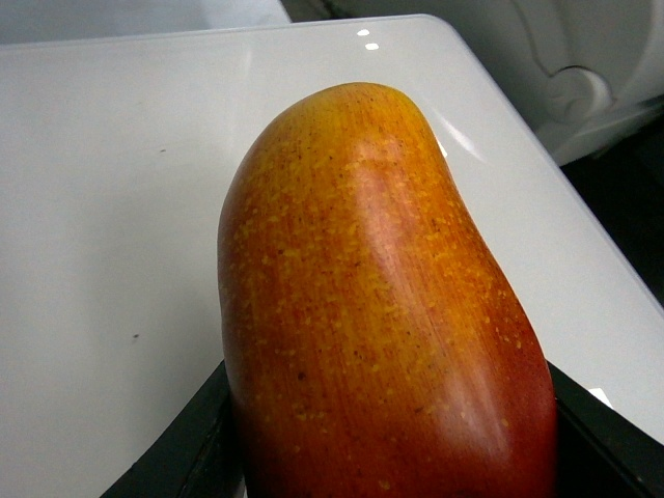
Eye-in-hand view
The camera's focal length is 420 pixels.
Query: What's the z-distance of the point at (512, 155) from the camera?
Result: About 215 mm from the camera.
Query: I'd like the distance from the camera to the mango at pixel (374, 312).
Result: The camera is 60 mm from the mango at pixel (374, 312).
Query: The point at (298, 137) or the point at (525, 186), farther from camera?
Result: It would be the point at (525, 186).
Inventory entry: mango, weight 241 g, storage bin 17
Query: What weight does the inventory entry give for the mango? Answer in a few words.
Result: 241 g
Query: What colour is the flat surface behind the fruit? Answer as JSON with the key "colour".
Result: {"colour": "white"}
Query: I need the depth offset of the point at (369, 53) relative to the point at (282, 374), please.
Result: by 157 mm
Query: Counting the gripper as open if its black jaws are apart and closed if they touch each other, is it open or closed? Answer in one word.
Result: Open
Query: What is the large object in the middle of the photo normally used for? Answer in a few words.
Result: Eating as food
